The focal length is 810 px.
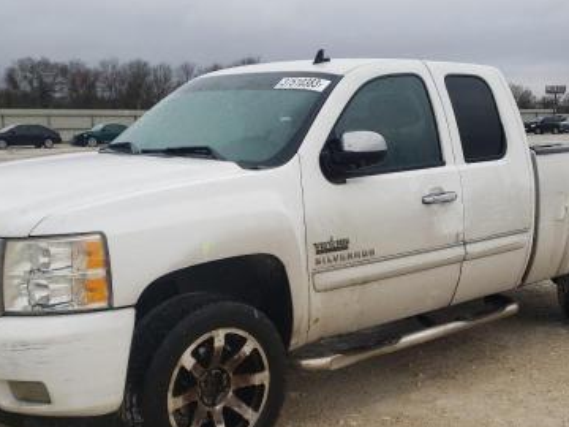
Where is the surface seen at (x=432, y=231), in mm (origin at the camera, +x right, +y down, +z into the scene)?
(811, 101, 4426)

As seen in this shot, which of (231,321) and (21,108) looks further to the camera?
(21,108)

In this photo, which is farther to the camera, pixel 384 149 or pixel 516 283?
pixel 516 283

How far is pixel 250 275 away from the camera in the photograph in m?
3.97

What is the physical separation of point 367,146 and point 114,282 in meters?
1.38

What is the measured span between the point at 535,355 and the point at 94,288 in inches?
134

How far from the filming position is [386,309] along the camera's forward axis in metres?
4.34

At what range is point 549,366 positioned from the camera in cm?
519

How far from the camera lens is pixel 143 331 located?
3.43m

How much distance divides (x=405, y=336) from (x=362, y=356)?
0.39 m

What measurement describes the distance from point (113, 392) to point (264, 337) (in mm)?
785

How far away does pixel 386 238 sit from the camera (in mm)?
4189

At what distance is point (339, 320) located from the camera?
4.13m

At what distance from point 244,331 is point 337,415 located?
1.09m

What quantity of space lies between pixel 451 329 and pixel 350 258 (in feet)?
3.33

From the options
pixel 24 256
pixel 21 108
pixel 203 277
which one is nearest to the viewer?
pixel 24 256

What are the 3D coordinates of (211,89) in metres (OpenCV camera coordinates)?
(-0.44, -0.74, 4.89)

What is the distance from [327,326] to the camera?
4101 millimetres

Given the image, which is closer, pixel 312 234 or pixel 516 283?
pixel 312 234

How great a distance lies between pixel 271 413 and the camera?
379 cm

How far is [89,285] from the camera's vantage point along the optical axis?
3.16 metres

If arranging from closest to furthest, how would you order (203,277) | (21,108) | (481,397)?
(203,277) < (481,397) < (21,108)

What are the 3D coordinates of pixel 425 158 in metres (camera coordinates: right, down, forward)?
(0.79, -0.30, 4.53)
